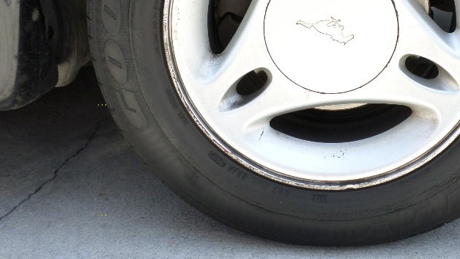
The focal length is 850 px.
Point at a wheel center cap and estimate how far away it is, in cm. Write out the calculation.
Location: (330, 27)
Edge pixels: (264, 21), (396, 33)
Apparent size = √((396 − 264)² + (33 − 21)²) = 133 px
Actual size ≈ 17.4 cm
Depth = focal length × actual size / apparent size = 850 × 17.4 / 133 = 111.2 cm
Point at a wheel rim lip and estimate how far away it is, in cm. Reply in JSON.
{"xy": [316, 182], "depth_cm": 112.7}
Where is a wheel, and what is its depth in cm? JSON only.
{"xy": [335, 8], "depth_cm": 111.5}
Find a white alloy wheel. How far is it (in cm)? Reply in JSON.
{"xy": [330, 27], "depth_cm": 112.0}
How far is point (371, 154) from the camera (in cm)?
114.2
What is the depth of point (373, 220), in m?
1.129
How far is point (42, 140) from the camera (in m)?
1.440
